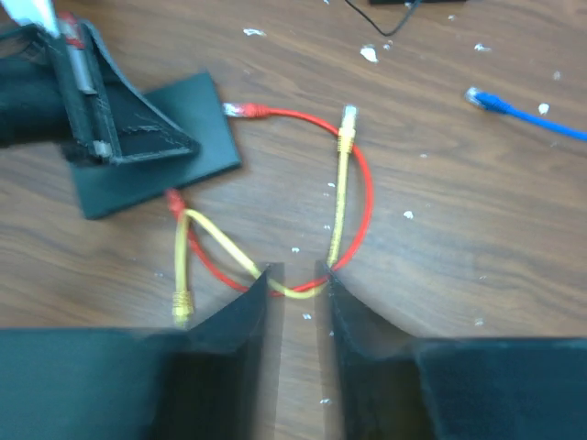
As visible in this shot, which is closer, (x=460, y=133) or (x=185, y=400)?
(x=185, y=400)

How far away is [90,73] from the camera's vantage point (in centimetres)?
24.8

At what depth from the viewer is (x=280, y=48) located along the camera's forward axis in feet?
1.24

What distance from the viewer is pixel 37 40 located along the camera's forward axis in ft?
0.78

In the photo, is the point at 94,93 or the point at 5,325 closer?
the point at 94,93

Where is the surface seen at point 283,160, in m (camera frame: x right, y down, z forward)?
(-0.017, -0.065, 0.363)

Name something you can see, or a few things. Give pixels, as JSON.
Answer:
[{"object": "yellow cable", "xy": [340, 183]}]

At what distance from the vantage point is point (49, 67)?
0.24 m

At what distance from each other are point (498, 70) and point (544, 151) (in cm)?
9.6

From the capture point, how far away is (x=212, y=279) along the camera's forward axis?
352 millimetres

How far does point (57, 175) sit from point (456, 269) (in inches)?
16.24

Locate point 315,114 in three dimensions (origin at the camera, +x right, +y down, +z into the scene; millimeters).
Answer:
(15, -114, 368)

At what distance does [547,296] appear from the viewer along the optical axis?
0.34 m

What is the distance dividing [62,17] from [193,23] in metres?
0.17

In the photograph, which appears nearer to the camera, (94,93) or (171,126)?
(94,93)

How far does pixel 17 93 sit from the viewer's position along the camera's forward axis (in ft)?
0.74

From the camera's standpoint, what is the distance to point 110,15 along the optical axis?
0.39m

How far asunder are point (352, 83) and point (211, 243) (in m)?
0.22
